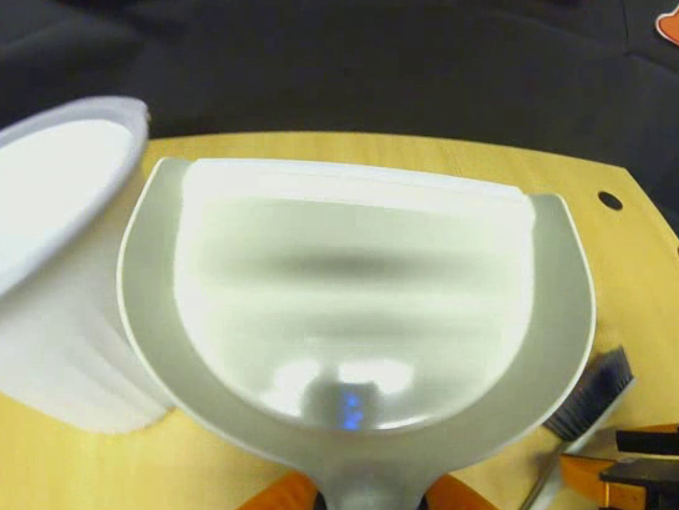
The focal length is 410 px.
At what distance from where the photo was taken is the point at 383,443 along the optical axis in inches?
5.07

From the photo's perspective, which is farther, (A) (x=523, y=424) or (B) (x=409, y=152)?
(B) (x=409, y=152)

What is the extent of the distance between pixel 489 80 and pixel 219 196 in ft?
1.523

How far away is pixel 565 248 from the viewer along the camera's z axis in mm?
156

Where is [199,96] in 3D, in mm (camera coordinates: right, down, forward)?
(-187, -246, 476)

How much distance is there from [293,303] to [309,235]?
0.113 ft

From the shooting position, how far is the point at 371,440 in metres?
0.131

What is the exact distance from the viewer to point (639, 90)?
456mm

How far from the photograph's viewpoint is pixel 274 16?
0.387m

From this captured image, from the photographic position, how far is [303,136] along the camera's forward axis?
558 mm

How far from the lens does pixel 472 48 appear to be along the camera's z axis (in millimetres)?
430

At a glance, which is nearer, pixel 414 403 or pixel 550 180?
pixel 414 403

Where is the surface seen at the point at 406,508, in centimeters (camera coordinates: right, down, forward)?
(1.9, 8.2, 9.2)

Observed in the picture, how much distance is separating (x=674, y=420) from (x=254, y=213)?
0.478 meters

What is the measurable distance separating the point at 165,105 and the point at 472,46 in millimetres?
410

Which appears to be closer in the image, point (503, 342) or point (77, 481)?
point (503, 342)

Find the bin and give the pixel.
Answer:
(3, 259)

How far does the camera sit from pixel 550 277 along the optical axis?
6.26 inches
